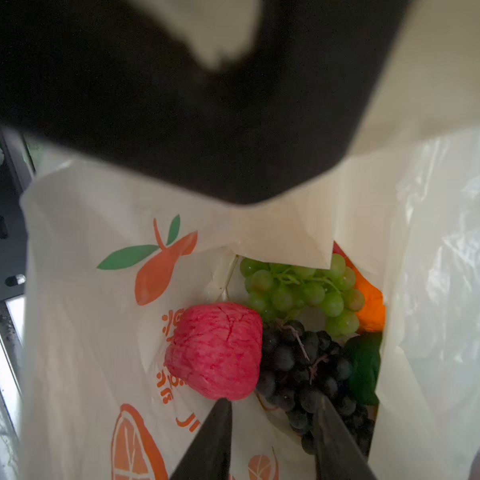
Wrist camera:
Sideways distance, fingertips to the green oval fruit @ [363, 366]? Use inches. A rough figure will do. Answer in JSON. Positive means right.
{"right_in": 3}
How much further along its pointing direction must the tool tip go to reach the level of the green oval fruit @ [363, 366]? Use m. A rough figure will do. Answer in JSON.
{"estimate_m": 0.10}
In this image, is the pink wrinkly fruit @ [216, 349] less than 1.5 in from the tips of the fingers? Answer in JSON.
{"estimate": false}
